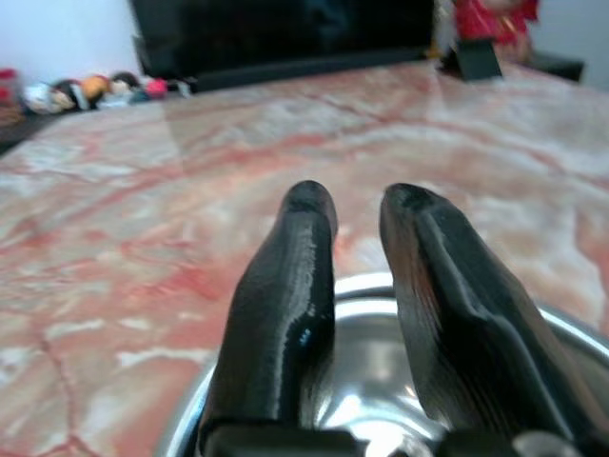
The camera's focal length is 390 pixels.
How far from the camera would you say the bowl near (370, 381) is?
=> About 17.3 cm.
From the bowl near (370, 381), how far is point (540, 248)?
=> About 17.3 cm.
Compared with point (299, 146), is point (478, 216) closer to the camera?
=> Yes.
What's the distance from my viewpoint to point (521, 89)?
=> About 57.5 cm.
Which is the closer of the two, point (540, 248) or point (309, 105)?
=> Point (540, 248).
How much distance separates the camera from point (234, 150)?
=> About 49.5 cm.
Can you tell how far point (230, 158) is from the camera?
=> About 47.4 cm.
